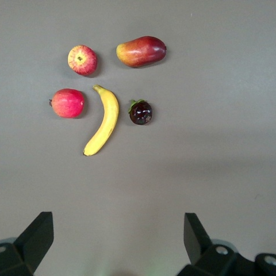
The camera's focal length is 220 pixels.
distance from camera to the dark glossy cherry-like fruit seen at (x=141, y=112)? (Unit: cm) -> 55.5 cm.
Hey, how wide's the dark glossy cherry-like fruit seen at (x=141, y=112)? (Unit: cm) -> 6.0 cm.
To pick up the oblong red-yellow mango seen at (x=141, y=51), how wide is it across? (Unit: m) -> 0.064 m.
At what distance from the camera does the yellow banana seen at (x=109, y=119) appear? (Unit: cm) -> 57.5 cm.
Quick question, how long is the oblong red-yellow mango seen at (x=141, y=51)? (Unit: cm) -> 11.6 cm.
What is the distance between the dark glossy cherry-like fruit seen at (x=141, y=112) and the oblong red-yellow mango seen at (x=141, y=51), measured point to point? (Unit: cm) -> 14.6 cm.
